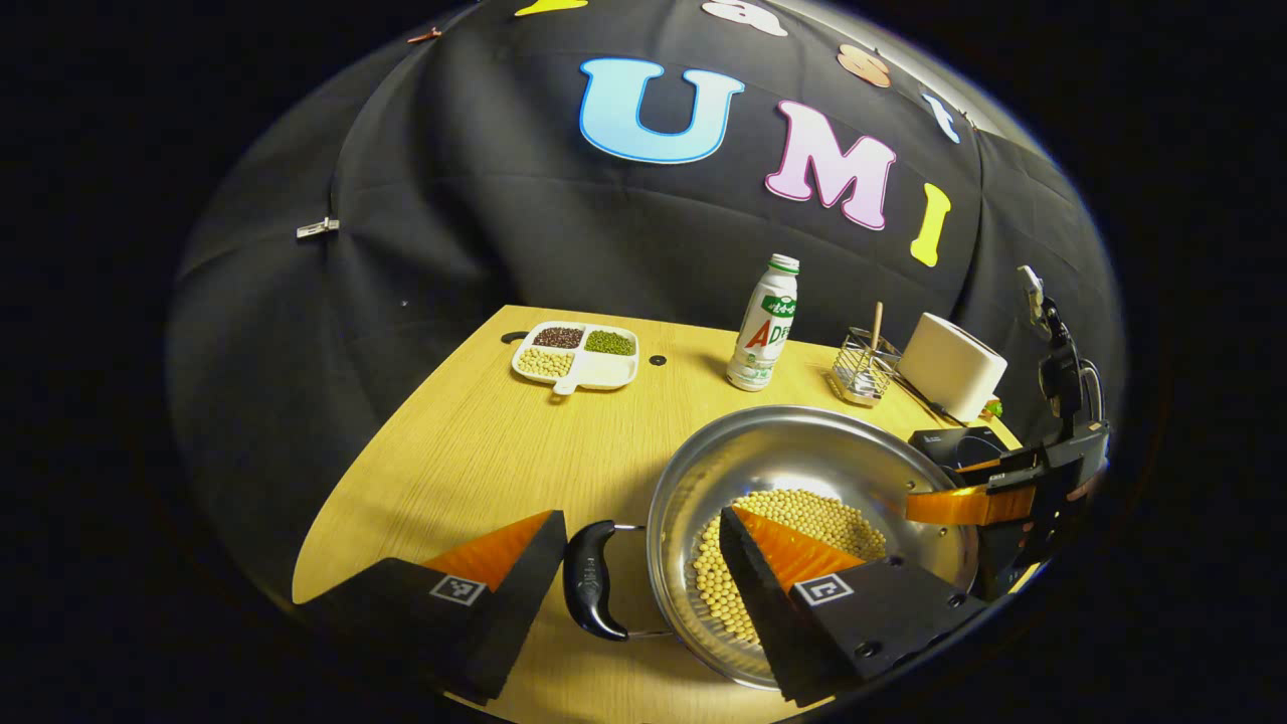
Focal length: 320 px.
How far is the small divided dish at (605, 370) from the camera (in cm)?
41.7
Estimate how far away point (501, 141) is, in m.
0.407
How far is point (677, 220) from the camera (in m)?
0.575
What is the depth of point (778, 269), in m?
0.355
